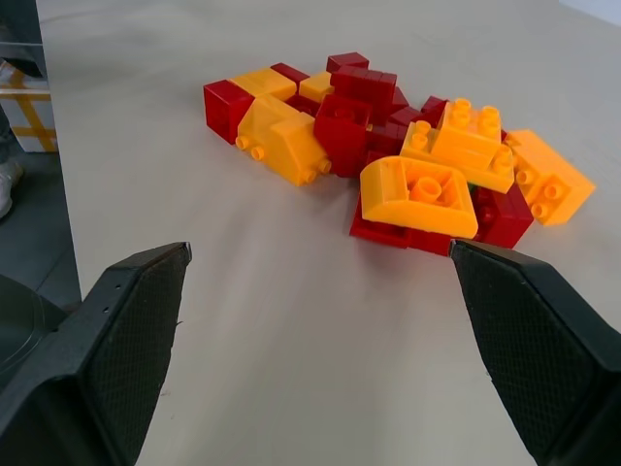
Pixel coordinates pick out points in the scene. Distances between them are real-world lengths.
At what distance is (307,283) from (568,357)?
0.432 feet

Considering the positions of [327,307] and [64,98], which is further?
[64,98]

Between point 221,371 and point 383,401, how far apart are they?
0.07 metres

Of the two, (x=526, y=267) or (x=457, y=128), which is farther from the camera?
(x=457, y=128)

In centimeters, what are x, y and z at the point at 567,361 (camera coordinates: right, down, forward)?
(4.2, 2.1, 6.1)

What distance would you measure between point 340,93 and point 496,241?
130 millimetres

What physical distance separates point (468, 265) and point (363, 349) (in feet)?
0.27

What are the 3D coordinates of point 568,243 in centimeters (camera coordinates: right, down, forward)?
(14.9, 0.6, 21.4)

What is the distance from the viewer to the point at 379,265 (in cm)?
19.5

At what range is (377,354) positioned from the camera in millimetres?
162

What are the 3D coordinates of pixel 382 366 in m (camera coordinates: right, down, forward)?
(0.032, 0.056, 0.159)

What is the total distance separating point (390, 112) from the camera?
10.38 inches

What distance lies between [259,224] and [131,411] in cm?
14.9

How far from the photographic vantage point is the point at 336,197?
0.752 ft

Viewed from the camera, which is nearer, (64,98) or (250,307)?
(250,307)

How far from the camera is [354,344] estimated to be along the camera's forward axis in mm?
165

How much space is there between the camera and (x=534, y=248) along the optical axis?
0.21m

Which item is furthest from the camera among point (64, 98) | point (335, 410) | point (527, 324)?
point (64, 98)

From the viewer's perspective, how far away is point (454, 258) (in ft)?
0.34

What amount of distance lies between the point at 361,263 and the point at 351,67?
13.5 cm

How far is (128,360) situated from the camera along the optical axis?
6.5 centimetres

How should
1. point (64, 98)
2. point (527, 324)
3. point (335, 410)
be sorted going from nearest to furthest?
point (527, 324) < point (335, 410) < point (64, 98)

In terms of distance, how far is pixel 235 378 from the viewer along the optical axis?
0.15 meters
